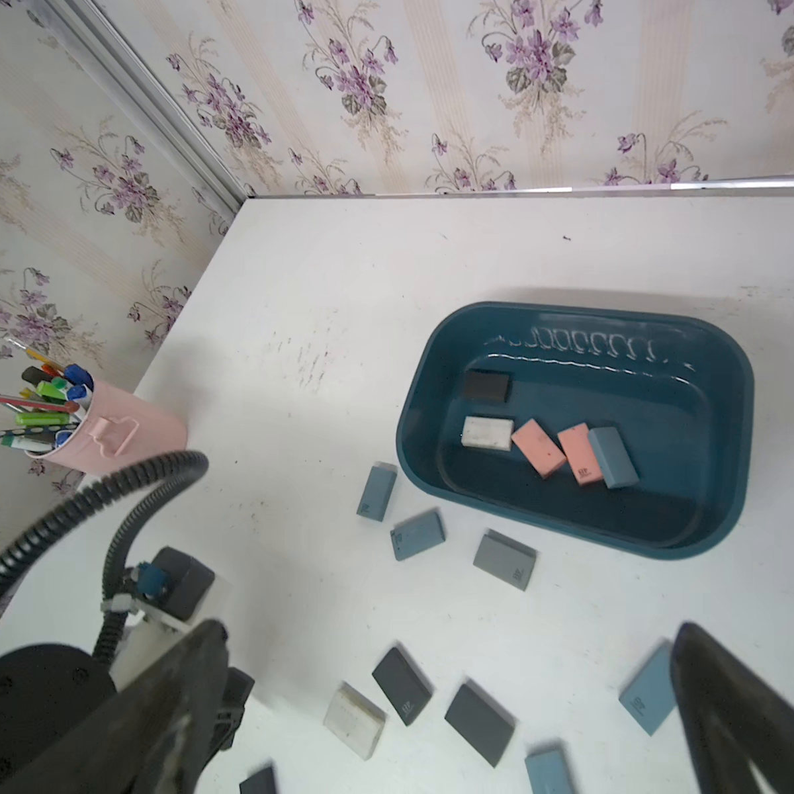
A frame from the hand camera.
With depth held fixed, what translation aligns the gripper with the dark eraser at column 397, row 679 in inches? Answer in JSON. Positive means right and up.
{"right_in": -1.3, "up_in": -9.7}
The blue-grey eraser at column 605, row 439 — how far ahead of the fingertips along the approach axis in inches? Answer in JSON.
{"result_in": 9.4}
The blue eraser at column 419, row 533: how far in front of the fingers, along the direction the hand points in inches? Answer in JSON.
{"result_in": 9.1}
